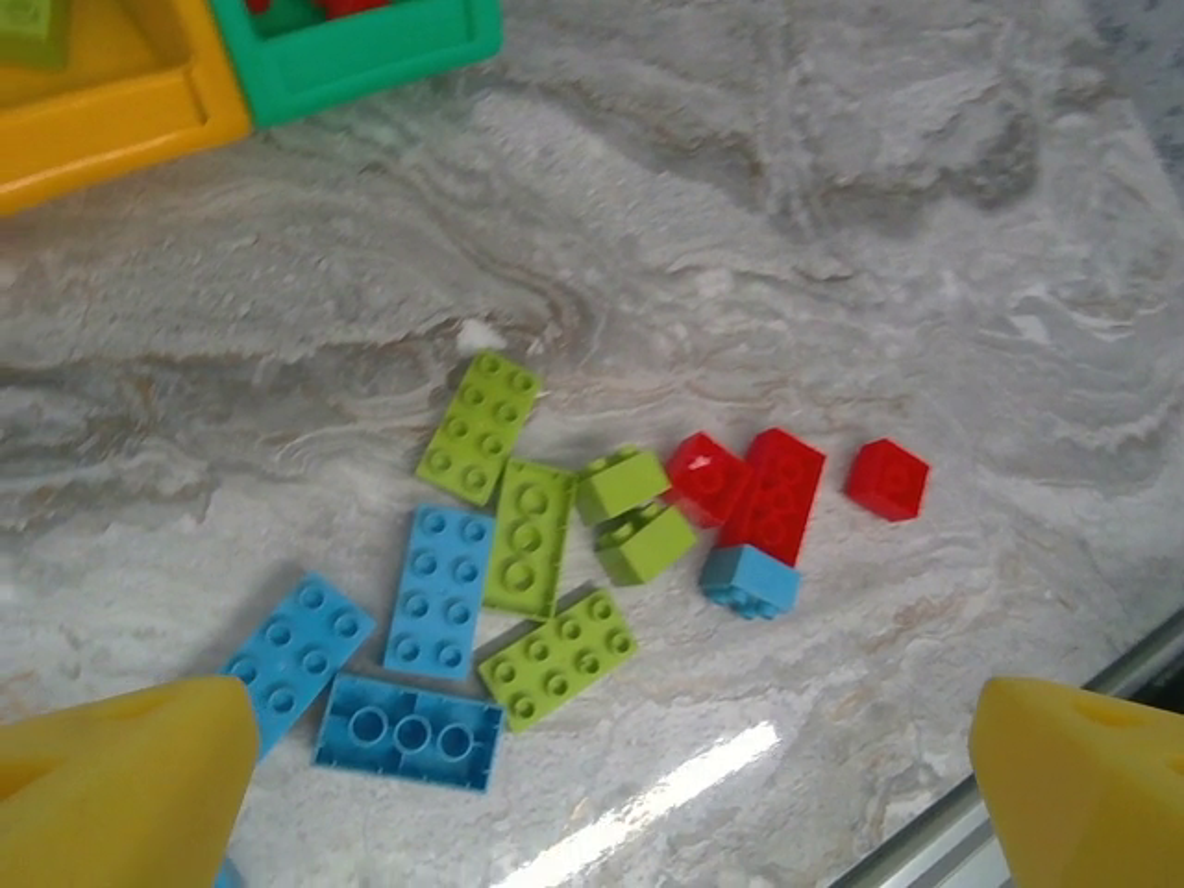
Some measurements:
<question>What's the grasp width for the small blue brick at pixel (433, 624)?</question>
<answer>31 mm.</answer>
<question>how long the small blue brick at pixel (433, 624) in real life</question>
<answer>63 mm.</answer>
